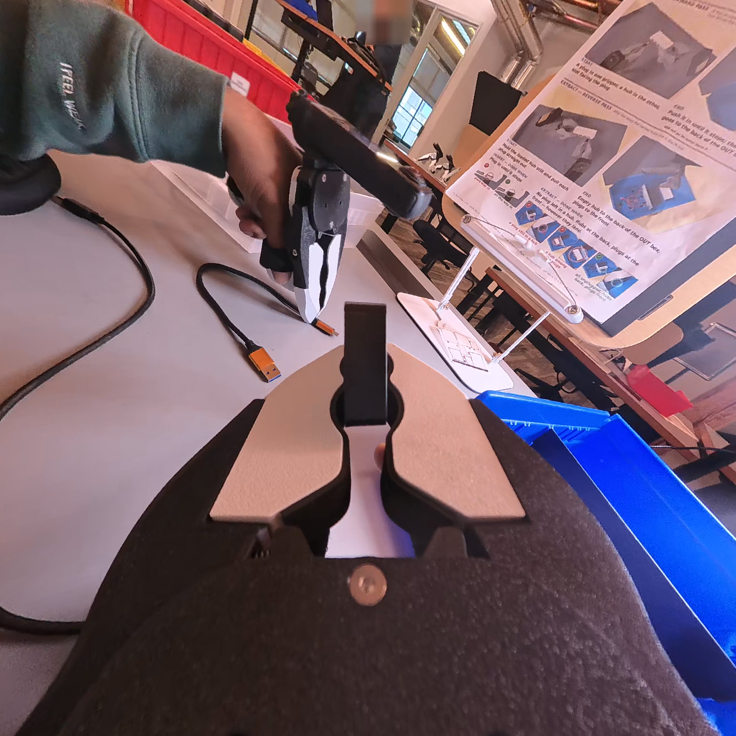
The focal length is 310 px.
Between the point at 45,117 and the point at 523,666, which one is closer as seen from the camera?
the point at 523,666

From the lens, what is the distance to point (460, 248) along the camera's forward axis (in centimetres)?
273.7

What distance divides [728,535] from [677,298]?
0.802 ft

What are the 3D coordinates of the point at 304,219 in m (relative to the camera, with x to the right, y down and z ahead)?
(-0.051, -0.120, 0.250)

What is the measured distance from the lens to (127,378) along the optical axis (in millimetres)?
196

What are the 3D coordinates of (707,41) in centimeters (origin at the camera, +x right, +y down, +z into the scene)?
(38.3, -36.8, 34.9)

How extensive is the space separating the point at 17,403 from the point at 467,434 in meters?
0.218

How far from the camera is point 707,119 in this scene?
34.5 cm

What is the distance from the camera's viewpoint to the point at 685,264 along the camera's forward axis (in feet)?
1.135

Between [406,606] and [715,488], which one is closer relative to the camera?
[406,606]

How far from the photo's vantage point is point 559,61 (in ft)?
12.858

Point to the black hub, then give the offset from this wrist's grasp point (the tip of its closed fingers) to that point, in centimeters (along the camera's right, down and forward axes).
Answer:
(365, 370), offset (0.0, 0.9, -6.9)

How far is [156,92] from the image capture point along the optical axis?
216 mm

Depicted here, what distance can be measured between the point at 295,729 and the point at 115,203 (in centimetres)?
41.5

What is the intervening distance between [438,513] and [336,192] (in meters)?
0.279

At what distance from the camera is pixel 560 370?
1.568 m

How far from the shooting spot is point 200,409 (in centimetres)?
20.7

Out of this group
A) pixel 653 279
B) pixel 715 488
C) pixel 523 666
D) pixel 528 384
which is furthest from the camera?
pixel 528 384
